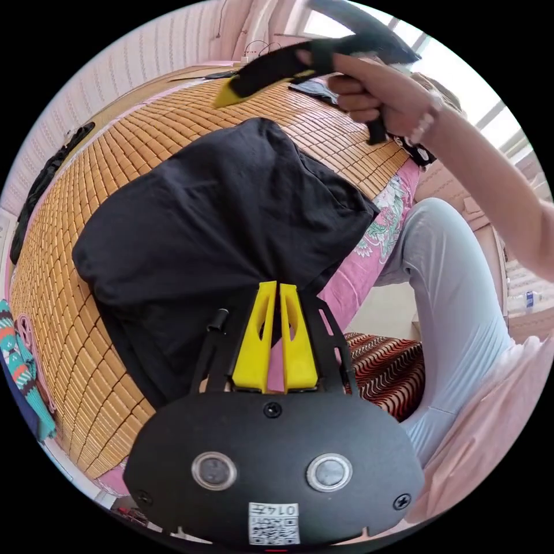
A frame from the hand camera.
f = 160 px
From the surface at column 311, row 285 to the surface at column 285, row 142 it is 23cm.
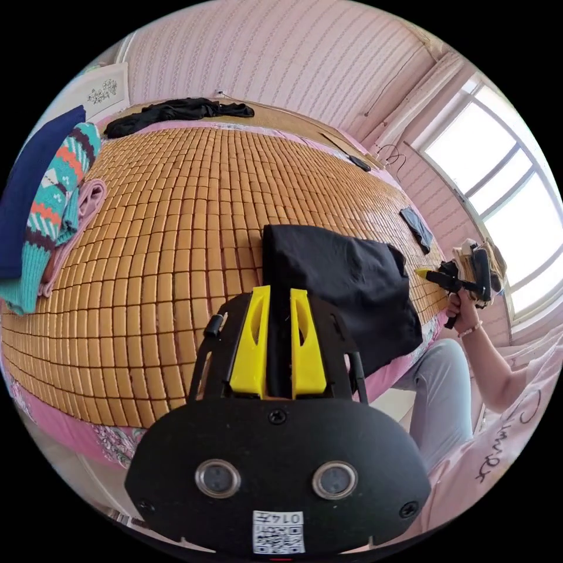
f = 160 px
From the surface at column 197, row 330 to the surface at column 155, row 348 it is 7cm.
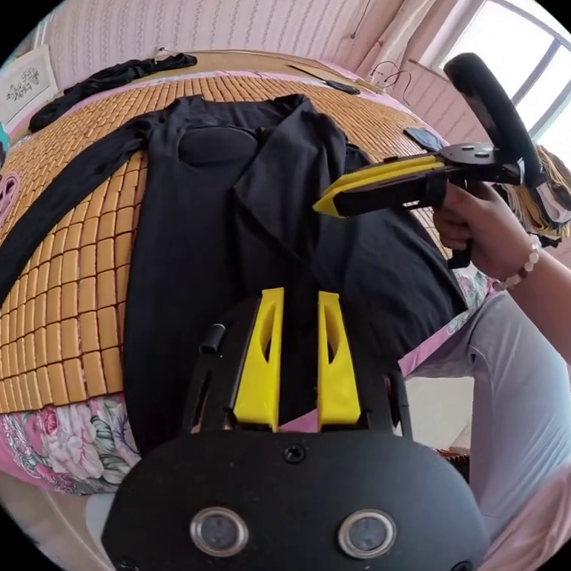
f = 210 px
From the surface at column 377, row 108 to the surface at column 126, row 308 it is 110cm.
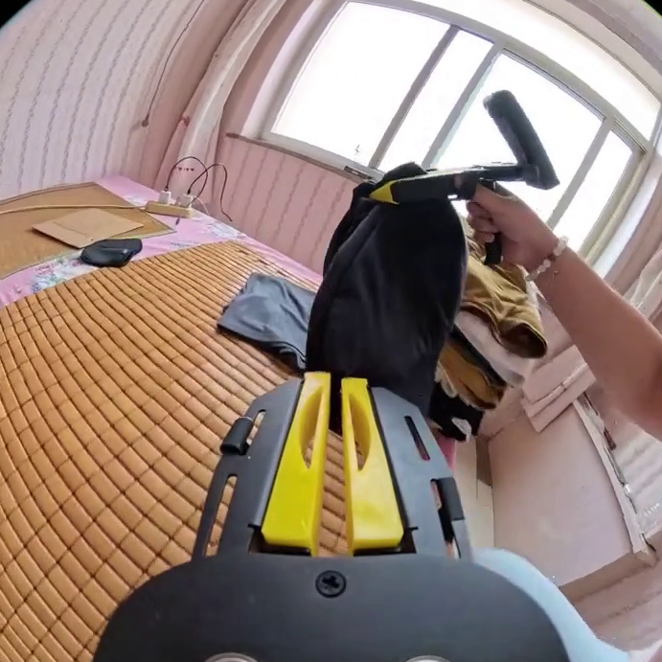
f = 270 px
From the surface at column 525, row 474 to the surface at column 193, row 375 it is 173cm.
